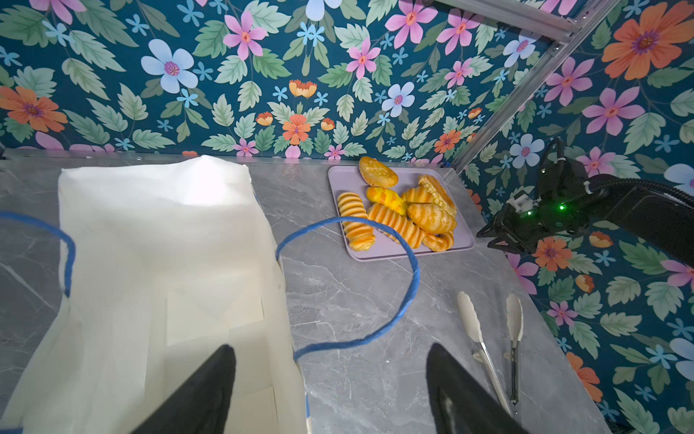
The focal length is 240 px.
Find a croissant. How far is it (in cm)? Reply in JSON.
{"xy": [439, 243], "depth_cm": 61.4}
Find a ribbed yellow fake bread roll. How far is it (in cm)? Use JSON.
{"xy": [430, 183], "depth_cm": 67.3}
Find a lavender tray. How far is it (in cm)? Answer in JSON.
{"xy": [345, 179], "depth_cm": 67.1}
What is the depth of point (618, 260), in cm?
52.1
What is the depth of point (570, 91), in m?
0.567
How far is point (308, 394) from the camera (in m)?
0.393
